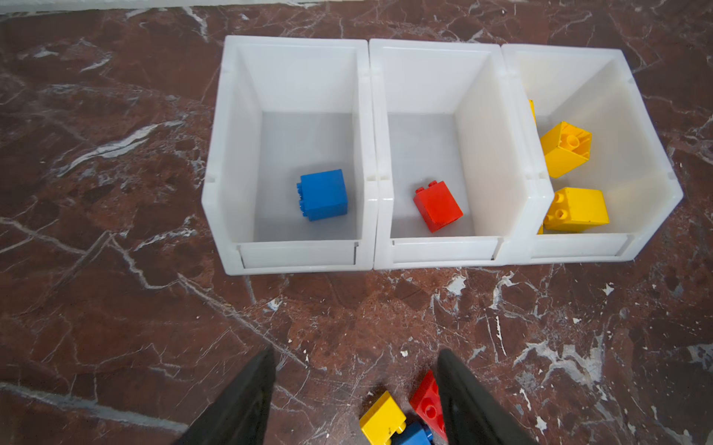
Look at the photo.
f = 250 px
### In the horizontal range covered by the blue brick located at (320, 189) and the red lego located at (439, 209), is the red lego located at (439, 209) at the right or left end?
right

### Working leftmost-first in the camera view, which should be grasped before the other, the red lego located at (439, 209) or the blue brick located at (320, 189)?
the blue brick

